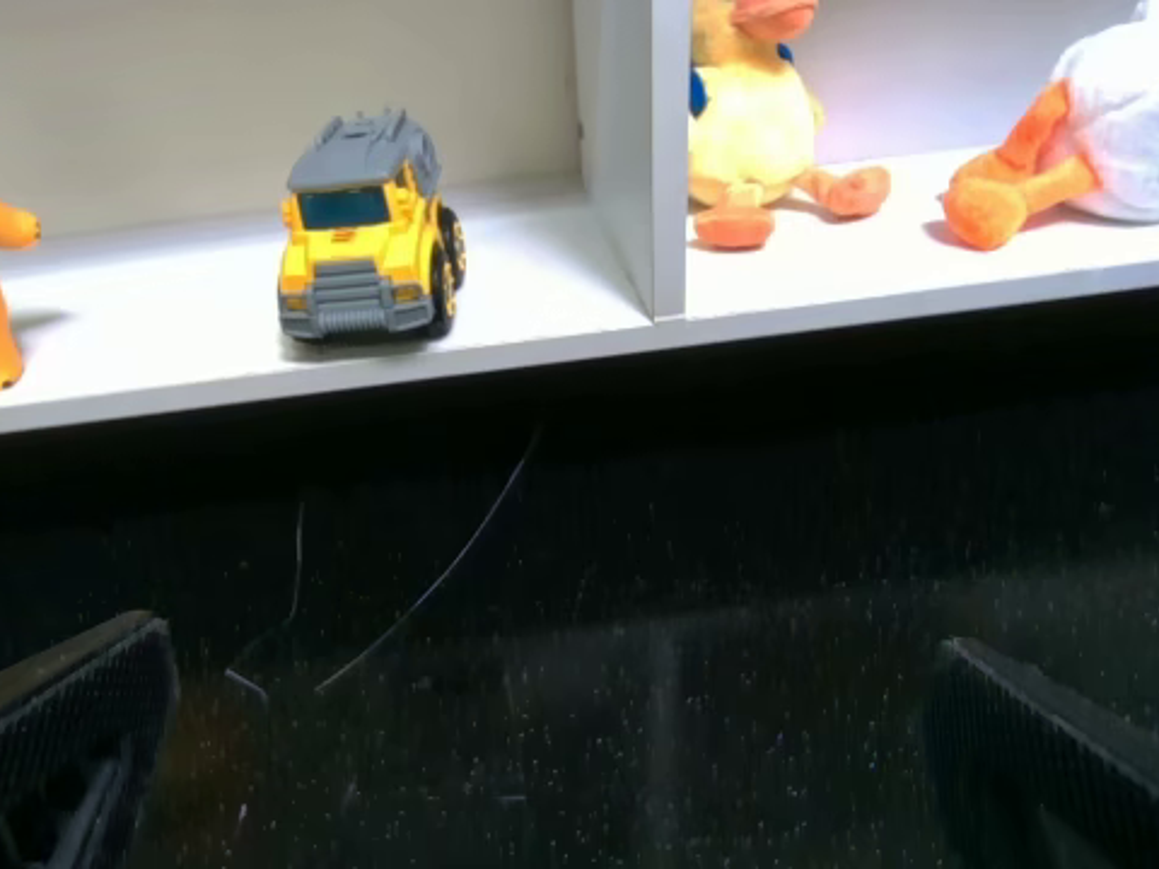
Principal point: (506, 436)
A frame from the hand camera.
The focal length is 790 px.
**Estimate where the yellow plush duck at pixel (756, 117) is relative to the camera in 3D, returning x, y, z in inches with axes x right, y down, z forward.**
(4.3, -5.5, 13.4)

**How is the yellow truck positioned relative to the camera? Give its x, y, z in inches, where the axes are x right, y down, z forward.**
(-1.9, -2.2, 10.9)

